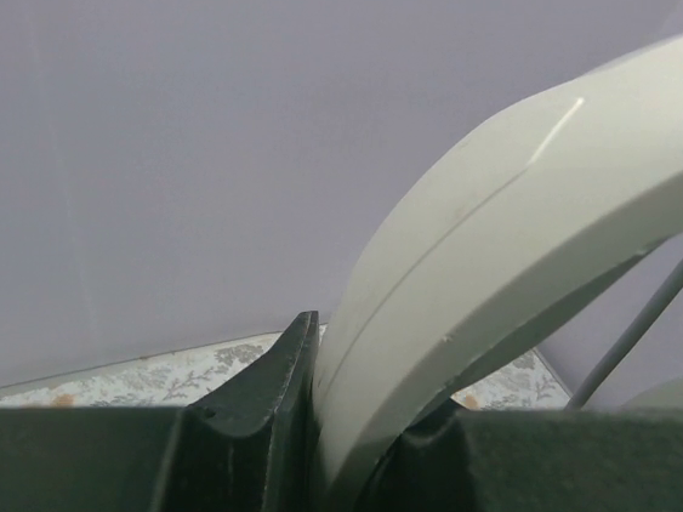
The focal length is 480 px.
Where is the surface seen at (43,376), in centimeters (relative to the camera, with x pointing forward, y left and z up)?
(71.0, 45.4, -18.4)

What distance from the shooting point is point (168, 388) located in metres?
0.728

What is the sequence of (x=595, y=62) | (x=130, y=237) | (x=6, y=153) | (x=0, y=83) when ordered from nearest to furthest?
1. (x=0, y=83)
2. (x=6, y=153)
3. (x=130, y=237)
4. (x=595, y=62)

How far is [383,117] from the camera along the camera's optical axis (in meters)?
0.647

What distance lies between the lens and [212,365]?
0.774 m

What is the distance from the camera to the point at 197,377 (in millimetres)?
751

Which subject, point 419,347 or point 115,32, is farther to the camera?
point 115,32

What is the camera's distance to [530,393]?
34.33 inches

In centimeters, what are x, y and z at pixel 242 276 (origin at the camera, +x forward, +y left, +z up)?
(74.6, 15.6, -3.2)

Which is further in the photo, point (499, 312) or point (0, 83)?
point (0, 83)

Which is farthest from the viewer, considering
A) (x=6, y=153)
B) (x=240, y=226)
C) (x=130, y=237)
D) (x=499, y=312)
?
(x=240, y=226)

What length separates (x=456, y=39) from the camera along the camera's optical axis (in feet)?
2.003

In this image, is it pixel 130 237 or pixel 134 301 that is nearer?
pixel 130 237

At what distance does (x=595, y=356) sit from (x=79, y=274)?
87.4 centimetres

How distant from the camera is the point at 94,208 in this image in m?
0.567

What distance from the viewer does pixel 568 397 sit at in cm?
88.5

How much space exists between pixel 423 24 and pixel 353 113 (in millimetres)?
133

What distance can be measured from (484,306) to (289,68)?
541mm

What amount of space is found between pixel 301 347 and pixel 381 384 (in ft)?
0.134

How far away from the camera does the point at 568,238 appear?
0.056m

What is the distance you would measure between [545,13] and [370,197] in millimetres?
340

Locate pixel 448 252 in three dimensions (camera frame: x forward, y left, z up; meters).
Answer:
(0.068, -0.015, 0.000)

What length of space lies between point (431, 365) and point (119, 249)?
635 mm
